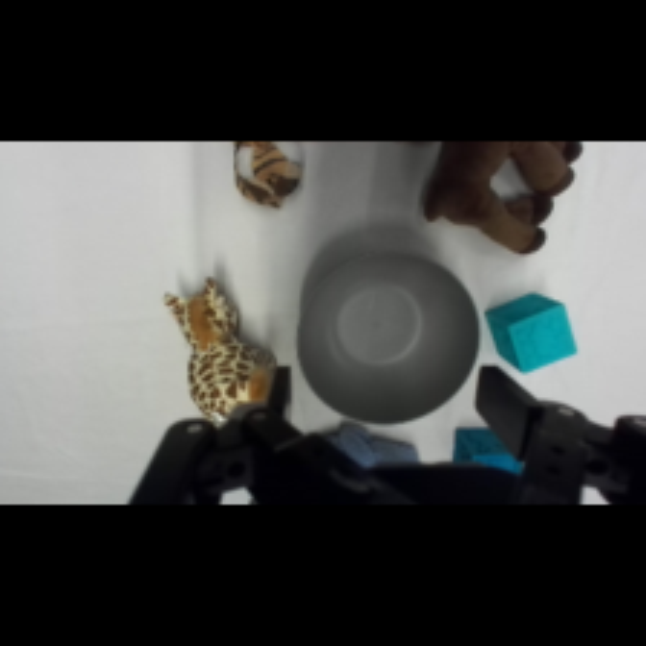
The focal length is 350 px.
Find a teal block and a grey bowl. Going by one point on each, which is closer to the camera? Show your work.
Teal block: pixel (532, 333), depth ≈ 34.7 cm
Grey bowl: pixel (385, 338), depth ≈ 39.8 cm
Compare the depths: 34.7 < 39.8
Closer: teal block
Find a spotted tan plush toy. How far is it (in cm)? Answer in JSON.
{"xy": [226, 373], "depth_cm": 33.8}
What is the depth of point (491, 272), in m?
0.38
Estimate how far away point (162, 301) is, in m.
0.39
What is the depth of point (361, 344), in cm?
40.0
